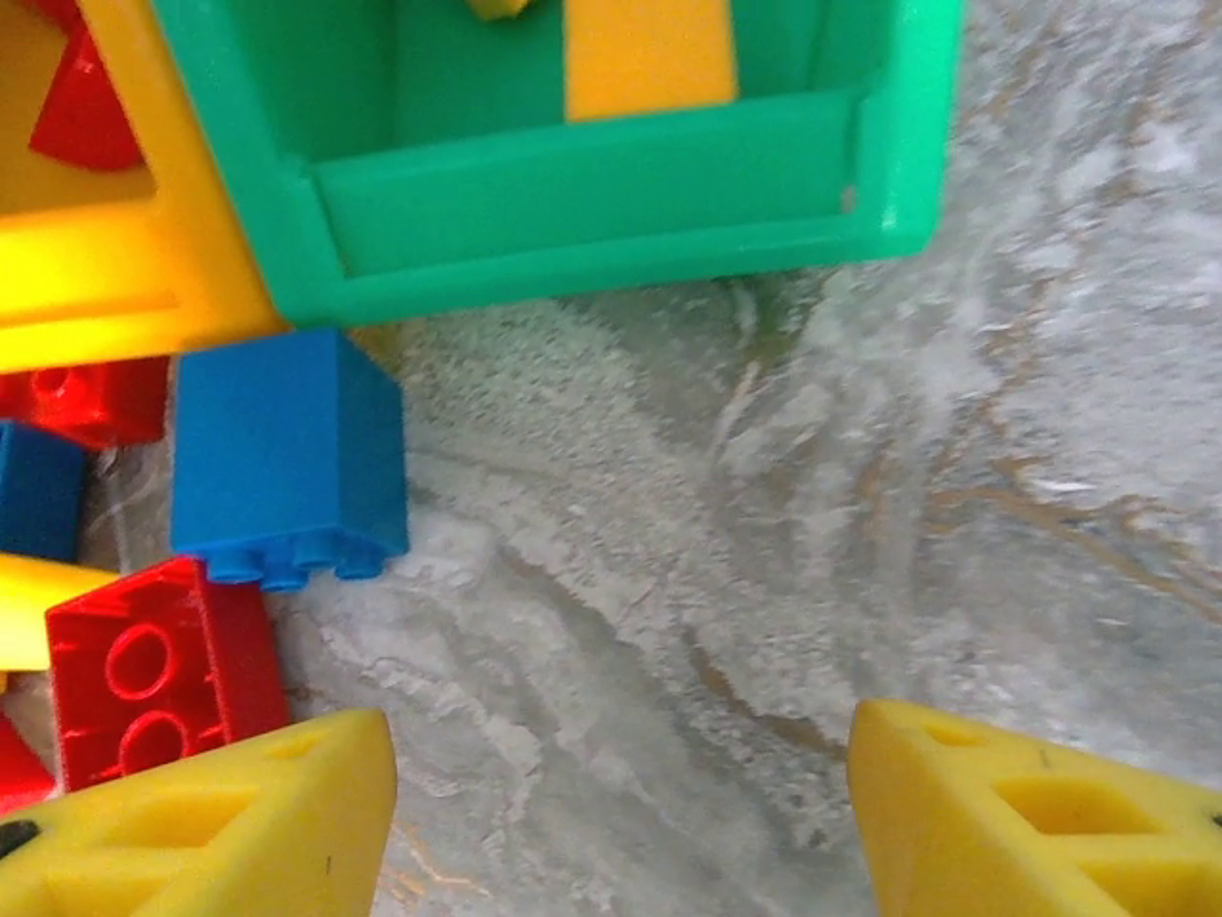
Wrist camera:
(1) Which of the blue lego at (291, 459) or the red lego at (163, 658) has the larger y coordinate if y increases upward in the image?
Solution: the blue lego
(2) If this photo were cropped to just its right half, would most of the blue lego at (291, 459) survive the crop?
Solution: no
